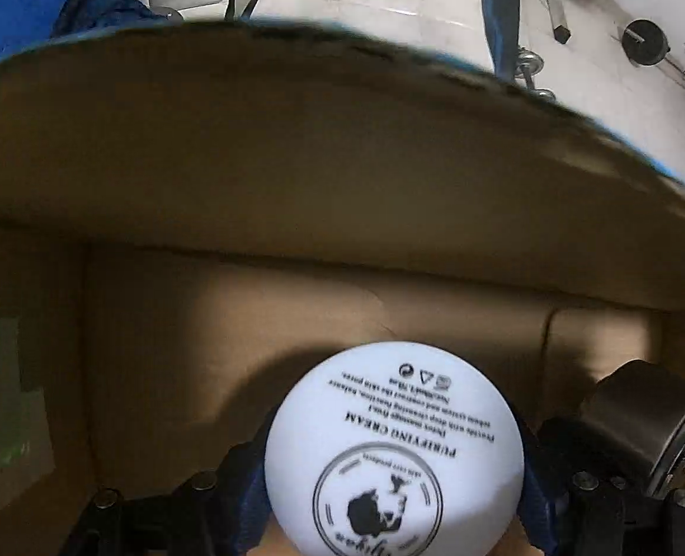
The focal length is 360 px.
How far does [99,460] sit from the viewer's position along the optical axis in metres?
0.120

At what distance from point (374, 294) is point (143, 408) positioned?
0.362 ft

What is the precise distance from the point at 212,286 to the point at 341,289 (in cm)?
5.2

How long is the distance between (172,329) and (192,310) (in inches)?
0.46

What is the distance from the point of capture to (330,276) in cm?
14.7

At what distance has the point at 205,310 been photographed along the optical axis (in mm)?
136

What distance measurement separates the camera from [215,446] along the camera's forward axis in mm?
132

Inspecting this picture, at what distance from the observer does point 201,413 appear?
132mm

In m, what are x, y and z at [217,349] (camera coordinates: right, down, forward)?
(-0.050, 0.027, 0.136)

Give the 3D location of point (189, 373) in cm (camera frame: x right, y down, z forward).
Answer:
(-6.2, 3.7, 13.3)

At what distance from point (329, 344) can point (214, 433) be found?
6.2 cm

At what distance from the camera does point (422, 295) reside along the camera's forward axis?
154mm

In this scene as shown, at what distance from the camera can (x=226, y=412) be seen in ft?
0.442

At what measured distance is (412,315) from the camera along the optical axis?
15.3 cm

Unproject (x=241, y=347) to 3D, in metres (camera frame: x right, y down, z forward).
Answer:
(-0.041, 0.027, 0.138)

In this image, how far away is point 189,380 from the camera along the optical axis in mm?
132

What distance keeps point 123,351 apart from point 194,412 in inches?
1.54

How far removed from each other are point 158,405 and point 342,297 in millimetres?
90
